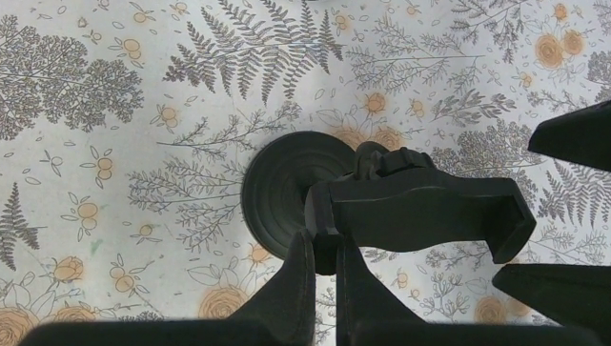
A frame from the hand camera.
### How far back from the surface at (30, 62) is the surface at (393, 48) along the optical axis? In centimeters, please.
8.2

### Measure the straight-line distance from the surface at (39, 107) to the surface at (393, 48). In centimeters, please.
30.1

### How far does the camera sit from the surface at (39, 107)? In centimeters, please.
31.4

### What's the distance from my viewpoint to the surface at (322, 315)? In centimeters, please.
10.4

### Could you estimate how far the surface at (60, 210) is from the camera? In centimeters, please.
30.9

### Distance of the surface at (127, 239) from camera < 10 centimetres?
no

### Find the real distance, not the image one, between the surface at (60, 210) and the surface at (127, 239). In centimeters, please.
5.0

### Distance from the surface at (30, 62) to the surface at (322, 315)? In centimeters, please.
31.7

